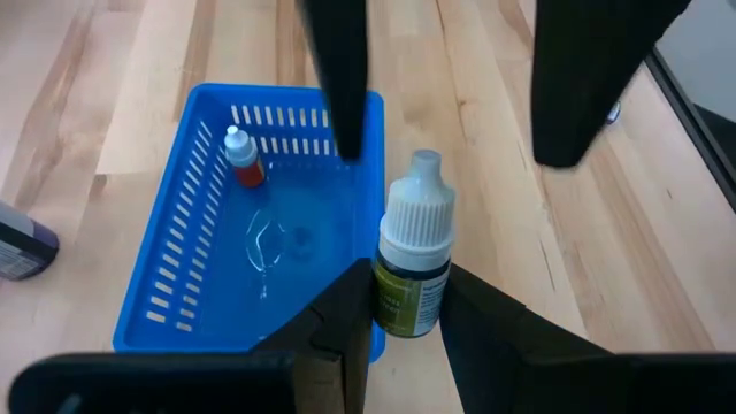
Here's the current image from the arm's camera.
depth to the white-capped dropper bottle at <411, 263>: 3.2 inches
larger camera distance point <660, 151> or point <331, 76>: point <660, 151>
depth to point <501, 332>: 2.6 inches
